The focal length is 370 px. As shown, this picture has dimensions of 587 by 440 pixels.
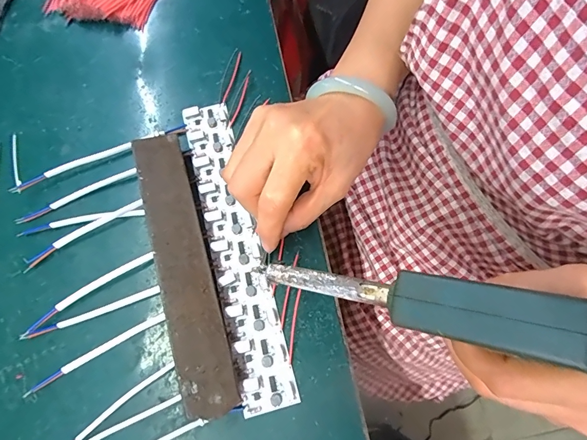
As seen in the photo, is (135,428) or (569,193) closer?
(569,193)

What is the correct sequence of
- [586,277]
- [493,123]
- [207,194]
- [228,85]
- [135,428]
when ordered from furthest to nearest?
1. [228,85]
2. [207,194]
3. [135,428]
4. [493,123]
5. [586,277]

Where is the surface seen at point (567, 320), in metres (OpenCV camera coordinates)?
(0.104, 0.038, 0.139)

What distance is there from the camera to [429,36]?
227 mm

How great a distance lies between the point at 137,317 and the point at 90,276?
5.2 centimetres

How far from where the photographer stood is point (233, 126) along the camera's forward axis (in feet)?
1.018

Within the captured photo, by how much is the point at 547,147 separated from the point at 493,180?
0.054 metres

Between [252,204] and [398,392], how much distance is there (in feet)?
1.214

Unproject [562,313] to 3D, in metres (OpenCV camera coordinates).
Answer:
(0.103, 0.036, 0.140)

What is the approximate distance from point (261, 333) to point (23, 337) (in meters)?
0.166

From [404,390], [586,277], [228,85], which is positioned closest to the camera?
[586,277]

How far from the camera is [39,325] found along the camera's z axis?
25.8 cm

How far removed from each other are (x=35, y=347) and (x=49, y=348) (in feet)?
0.033

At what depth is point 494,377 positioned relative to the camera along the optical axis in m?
0.183

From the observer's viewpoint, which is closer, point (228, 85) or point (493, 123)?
point (493, 123)

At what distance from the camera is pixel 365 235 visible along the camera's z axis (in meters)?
0.358

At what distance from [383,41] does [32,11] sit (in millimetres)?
332

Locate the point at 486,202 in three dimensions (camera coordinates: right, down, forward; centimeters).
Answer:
(15.6, -1.4, 29.8)

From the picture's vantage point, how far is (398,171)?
0.341 meters

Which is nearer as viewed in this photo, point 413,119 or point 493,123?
point 493,123

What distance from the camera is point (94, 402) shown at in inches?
9.66

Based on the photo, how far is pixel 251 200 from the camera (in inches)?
9.41

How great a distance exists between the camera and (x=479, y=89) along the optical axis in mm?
219
